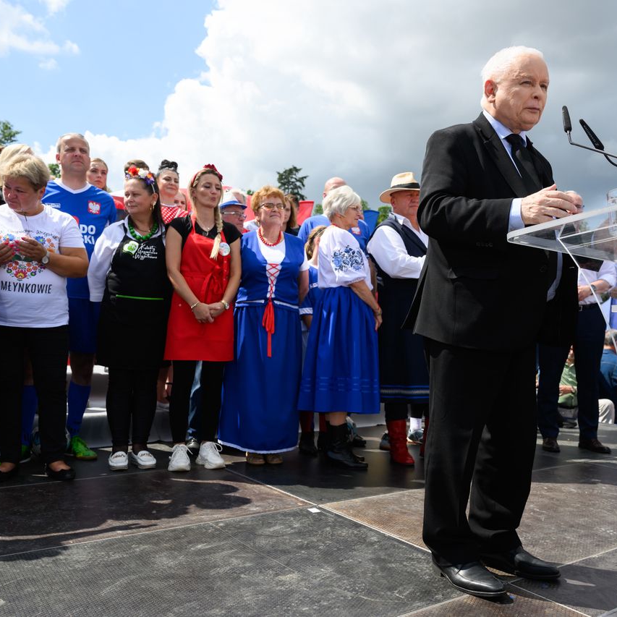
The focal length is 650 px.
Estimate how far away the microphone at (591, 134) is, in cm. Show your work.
Edges: (579, 119), (602, 150)
Real size across the line of sight: about 10.7 cm
Apparent size = sqrt((602 - 579)^2 + (150 - 119)^2) = 39 px
Distance from the camera = focal length * real size / apparent size = 650 * 10.7 / 39 = 178.3 cm
